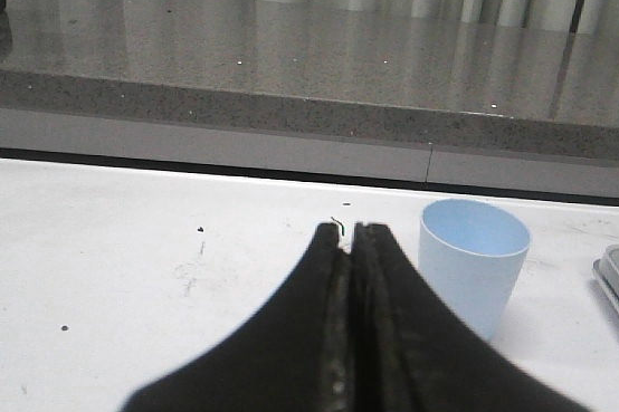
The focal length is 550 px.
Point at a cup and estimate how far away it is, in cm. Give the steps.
Pixel: (472, 265)
Endpoints: (419, 244), (514, 282)
Size in pixels = √((514 - 419)² + (282 - 244)²) = 102 px
True size ≈ 6.7 cm
Depth = focal length × true size / size in pixels = 550 × 6.7 / 102 = 36.1 cm
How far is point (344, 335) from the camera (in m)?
0.081
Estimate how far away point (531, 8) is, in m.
1.195
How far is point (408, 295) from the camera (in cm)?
8.9
